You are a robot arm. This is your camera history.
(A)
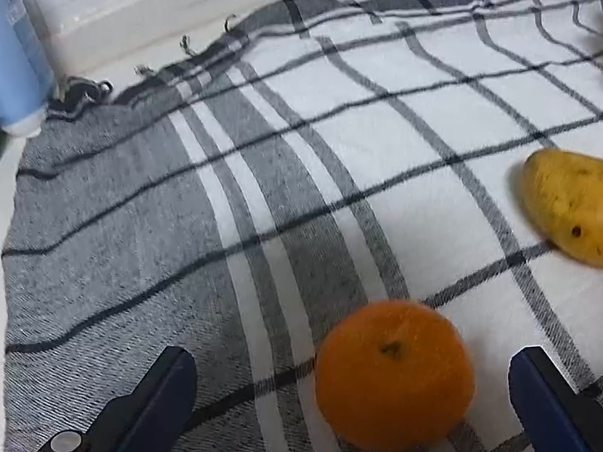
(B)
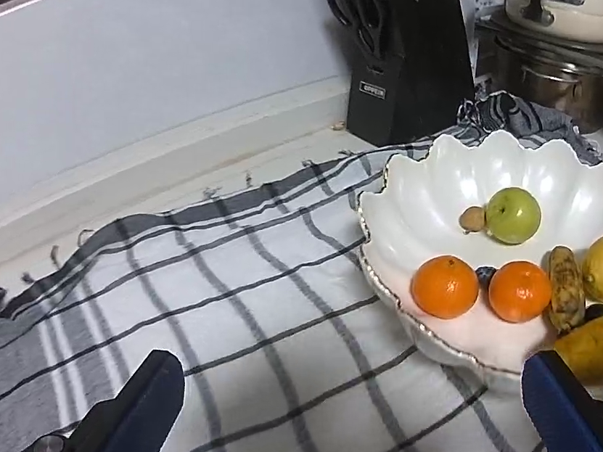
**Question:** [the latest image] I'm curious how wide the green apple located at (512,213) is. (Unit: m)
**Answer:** 0.048 m

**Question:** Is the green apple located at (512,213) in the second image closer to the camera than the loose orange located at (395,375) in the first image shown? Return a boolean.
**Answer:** false

